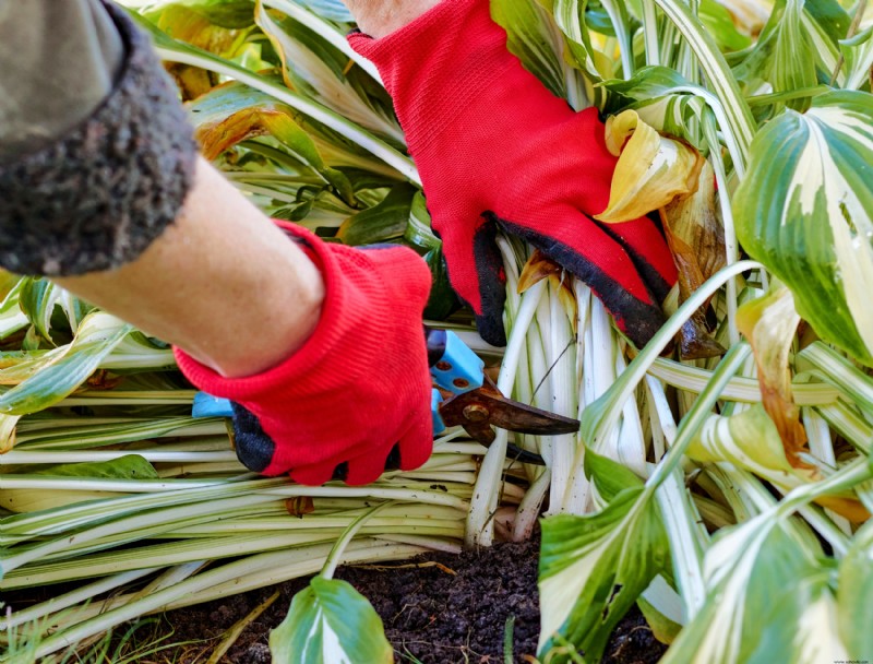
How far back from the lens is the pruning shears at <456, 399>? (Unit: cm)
The pruning shears at <456, 399> sits about 63.8 centimetres away.

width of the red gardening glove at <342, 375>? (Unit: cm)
11.7 centimetres

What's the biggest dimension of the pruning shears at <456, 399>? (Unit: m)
My estimate is 0.193 metres.

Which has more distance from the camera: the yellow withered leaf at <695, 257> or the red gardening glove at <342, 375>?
The yellow withered leaf is the farther one.

